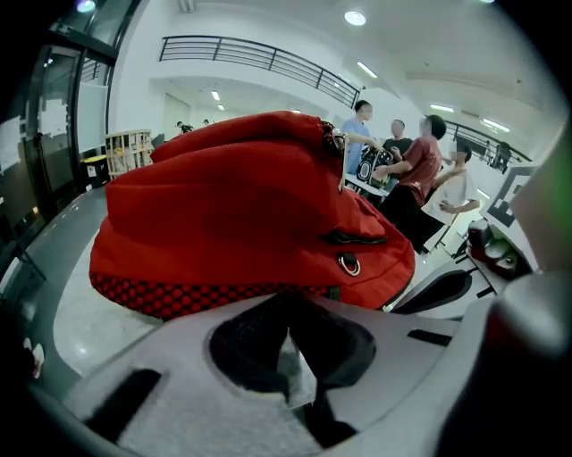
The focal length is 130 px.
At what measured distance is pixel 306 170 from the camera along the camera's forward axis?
0.065m

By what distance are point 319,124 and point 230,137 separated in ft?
0.153

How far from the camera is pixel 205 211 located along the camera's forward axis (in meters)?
0.062

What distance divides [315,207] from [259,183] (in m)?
0.035

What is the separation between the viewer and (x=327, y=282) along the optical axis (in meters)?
0.101

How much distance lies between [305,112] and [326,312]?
16.863 ft

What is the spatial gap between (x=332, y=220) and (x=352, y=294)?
0.080 m

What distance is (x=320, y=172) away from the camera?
0.071 metres

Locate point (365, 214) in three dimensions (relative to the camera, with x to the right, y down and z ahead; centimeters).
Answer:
(11.2, -1.9, 17.6)

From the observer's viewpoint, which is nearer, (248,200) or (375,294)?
(248,200)

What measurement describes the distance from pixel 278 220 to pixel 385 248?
22.1 centimetres

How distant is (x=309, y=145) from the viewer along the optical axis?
0.066 metres

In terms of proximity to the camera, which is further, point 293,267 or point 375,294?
point 375,294

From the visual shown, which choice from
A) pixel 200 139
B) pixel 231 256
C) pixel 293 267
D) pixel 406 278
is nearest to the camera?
pixel 200 139

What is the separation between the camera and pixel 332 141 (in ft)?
0.217

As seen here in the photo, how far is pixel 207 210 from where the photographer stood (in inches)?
2.44

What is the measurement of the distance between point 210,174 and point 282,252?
0.066m

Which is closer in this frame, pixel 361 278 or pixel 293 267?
pixel 293 267

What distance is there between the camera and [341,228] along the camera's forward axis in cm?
11.4

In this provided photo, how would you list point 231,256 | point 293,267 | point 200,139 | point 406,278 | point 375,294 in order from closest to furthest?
point 200,139, point 231,256, point 293,267, point 375,294, point 406,278

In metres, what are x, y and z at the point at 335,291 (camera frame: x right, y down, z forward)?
(0.043, 0.055, 0.107)

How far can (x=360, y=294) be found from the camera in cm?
11.7

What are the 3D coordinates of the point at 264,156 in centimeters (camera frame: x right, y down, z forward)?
(-1.0, -3.3, 5.8)
